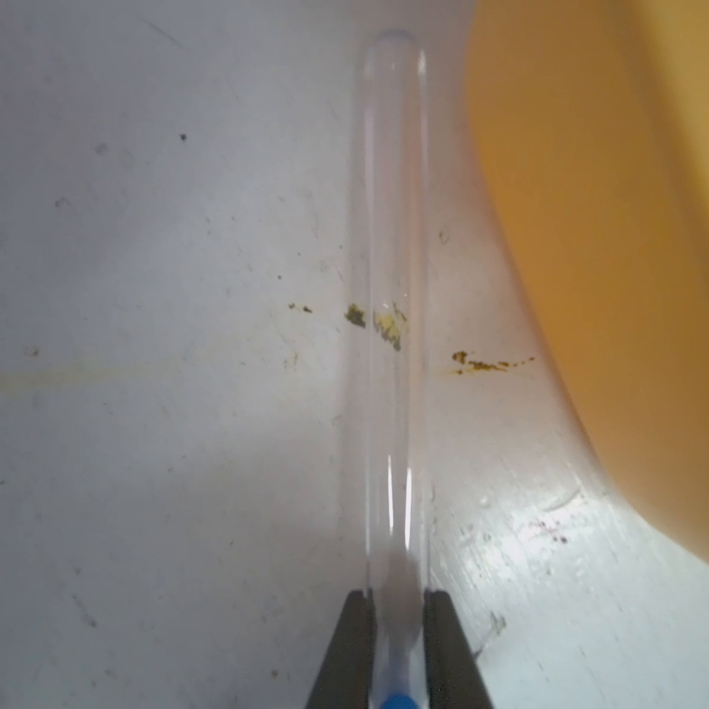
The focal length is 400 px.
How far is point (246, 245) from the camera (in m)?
0.093
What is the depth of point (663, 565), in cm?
10.3
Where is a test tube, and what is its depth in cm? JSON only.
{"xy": [394, 67], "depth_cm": 9.4}
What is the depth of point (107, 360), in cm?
9.2
